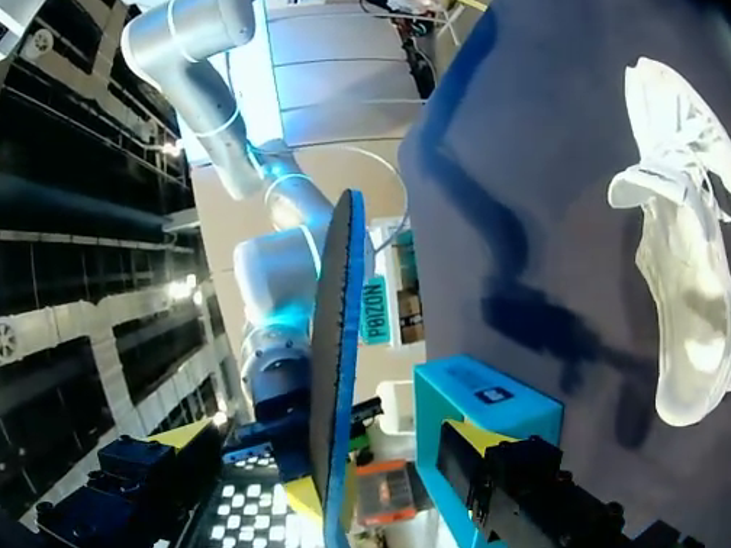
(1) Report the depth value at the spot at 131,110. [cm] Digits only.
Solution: 429.8
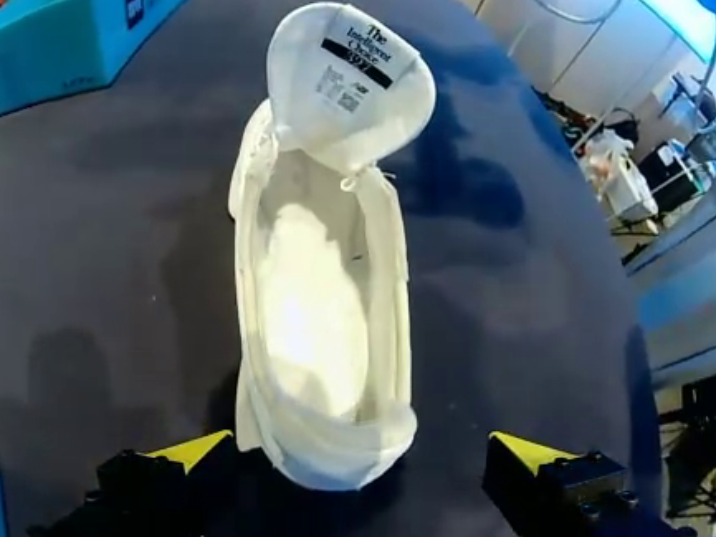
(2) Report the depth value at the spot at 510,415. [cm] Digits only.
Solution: 23.3
